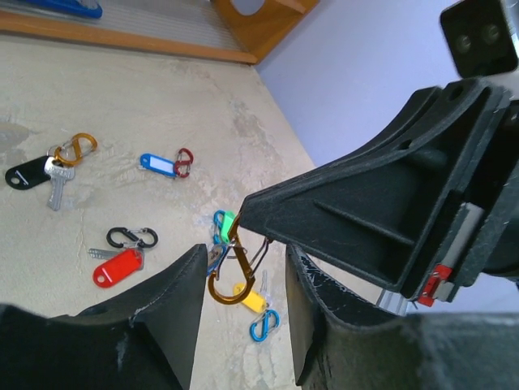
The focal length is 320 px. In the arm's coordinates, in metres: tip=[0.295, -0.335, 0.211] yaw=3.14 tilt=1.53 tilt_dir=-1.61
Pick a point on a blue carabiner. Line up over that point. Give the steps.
Blue carabiner: at (263, 325)
Spot straight below the gripper: (99, 339)
Gap right in the image ≈ 0.182 m
Gap up in the image ≈ 0.048 m
Image right, in the arm's axes = (cos(yaw), sin(yaw)) = (cos(3.14), sin(3.14)) = (-1.000, 0.002)
Image up, in the arm's axes = (-sin(yaw), cos(yaw)) = (-0.002, -1.000)
Move = gap right × image right + gap up × image up = 0.182 × (-1.000, 0.002) + 0.048 × (-0.002, -1.000) = (-0.182, -0.048) m
Goal = tip + move = (0.295, -0.335) + (-0.182, -0.048) = (0.113, -0.383) m
Distance to move = √((-0.182)² + (-0.048)²) = 0.188 m
Already lined up (within 0.02 m)? 0.188 ≥ 0.02, so no
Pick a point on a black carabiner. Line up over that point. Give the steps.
Black carabiner: at (132, 237)
Spot straight below the gripper: (99, 339)
Gap right in the image ≈ 0.000 m
Gap up in the image ≈ 0.095 m
Image right, in the arm's axes = (cos(yaw), sin(yaw)) = (cos(3.14), sin(3.14)) = (-1.000, 0.002)
Image up, in the arm's axes = (-sin(yaw), cos(yaw)) = (-0.002, -1.000)
Move = gap right × image right + gap up × image up = 0.000 × (-1.000, 0.002) + 0.095 × (-0.002, -1.000) = (0.000, -0.095) m
Goal = tip + move = (0.295, -0.335) + (0.000, -0.095) = (0.295, -0.430) m
Distance to move = √(0.000² + (-0.095)²) = 0.095 m
Already lined up (within 0.02 m)? 0.095 ≥ 0.02, so no
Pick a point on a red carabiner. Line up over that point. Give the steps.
Red carabiner: at (185, 161)
Spot straight below the gripper: (99, 339)
Gap right in the image ≈ 0.035 m
Gap up in the image ≈ 0.223 m
Image right, in the arm's axes = (cos(yaw), sin(yaw)) = (cos(3.14), sin(3.14)) = (-1.000, 0.002)
Image up, in the arm's axes = (-sin(yaw), cos(yaw)) = (-0.002, -1.000)
Move = gap right × image right + gap up × image up = 0.035 × (-1.000, 0.002) + 0.223 × (-0.002, -1.000) = (-0.035, -0.223) m
Goal = tip + move = (0.295, -0.335) + (-0.035, -0.223) = (0.260, -0.558) m
Distance to move = √((-0.035)² + (-0.223)²) = 0.226 m
Already lined up (within 0.02 m)? 0.226 ≥ 0.02, so no
